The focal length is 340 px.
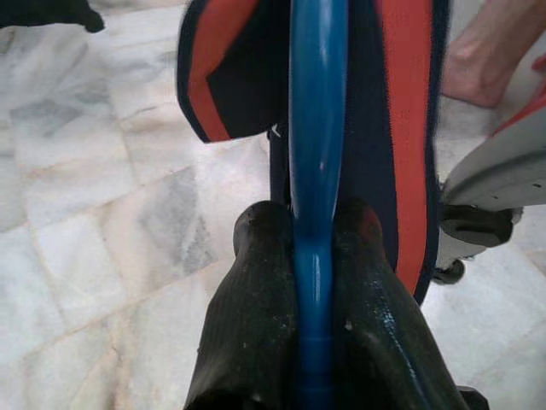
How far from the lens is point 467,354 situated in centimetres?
69.7

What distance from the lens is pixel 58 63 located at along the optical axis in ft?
3.137

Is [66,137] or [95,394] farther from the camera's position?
[66,137]

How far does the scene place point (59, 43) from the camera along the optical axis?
38.44 inches

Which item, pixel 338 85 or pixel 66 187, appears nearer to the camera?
pixel 338 85

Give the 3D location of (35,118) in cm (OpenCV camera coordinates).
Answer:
(-65.1, -24.1, 90.9)

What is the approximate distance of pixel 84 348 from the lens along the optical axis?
0.728 m

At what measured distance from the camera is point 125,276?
2.542 ft

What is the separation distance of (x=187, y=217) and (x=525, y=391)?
793 mm

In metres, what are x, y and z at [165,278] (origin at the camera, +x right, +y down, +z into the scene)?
(-0.252, 0.160, 0.771)

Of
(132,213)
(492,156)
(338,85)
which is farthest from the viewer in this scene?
(132,213)

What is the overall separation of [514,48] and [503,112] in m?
0.172

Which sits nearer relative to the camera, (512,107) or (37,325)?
(37,325)

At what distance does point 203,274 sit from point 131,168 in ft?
1.092

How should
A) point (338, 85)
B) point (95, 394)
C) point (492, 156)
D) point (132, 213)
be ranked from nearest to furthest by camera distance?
point (338, 85) < point (492, 156) < point (95, 394) < point (132, 213)

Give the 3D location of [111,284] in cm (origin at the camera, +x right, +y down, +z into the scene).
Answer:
(-37.5, 17.4, 77.0)

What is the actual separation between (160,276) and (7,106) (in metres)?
0.660

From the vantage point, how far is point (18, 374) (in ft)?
2.345

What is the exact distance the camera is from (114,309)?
75.2cm

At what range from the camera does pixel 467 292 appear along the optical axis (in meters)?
0.740

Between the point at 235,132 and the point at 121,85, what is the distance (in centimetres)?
90.5

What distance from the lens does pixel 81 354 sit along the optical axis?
72.5 centimetres

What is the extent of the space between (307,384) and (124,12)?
1213 mm
